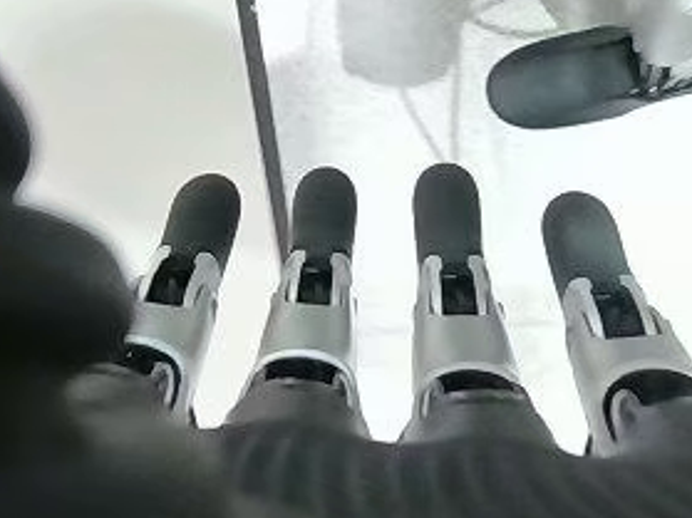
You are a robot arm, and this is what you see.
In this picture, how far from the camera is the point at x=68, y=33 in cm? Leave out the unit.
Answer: 31.3
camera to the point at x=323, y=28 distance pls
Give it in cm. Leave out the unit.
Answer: 55.4
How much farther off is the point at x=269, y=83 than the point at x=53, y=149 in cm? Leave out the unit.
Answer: 26.7
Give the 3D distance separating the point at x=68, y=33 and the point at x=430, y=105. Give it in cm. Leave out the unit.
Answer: 29.8
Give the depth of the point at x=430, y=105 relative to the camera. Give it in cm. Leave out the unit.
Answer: 54.7
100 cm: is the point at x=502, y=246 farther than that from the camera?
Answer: Nope
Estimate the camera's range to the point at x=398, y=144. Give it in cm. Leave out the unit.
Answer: 55.8
